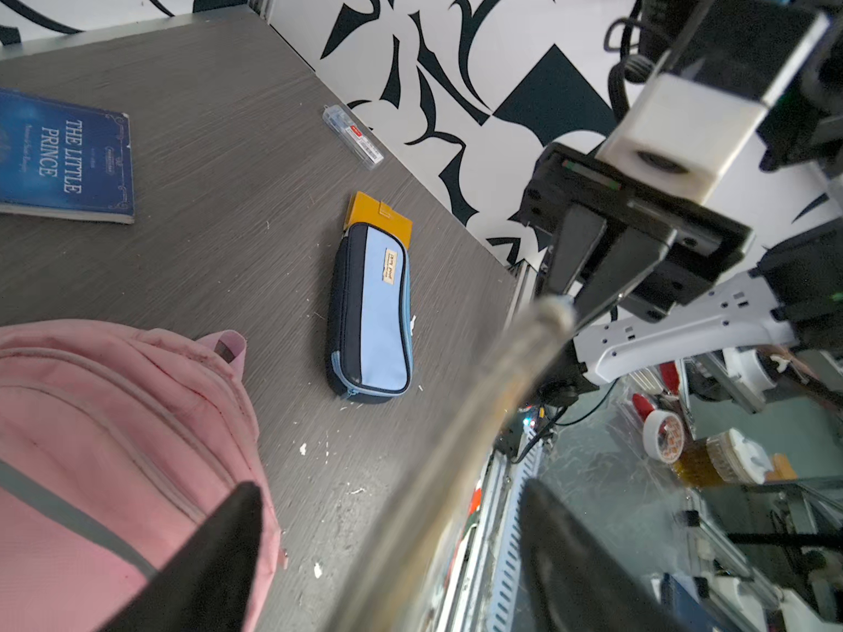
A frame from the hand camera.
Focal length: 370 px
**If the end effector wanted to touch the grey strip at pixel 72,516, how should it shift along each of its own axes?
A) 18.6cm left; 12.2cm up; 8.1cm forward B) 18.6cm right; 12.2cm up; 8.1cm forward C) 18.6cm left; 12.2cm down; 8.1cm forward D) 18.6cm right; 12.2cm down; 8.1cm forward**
C)

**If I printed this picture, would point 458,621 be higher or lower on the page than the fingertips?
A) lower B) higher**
A)

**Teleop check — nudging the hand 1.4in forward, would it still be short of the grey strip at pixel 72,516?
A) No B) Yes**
B)

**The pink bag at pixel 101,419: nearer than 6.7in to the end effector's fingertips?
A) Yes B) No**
B)

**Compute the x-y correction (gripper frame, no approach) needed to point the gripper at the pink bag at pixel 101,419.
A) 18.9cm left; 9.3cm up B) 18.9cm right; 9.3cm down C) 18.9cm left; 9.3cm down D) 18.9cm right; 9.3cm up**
C)

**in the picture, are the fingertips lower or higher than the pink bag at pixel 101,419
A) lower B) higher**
A)

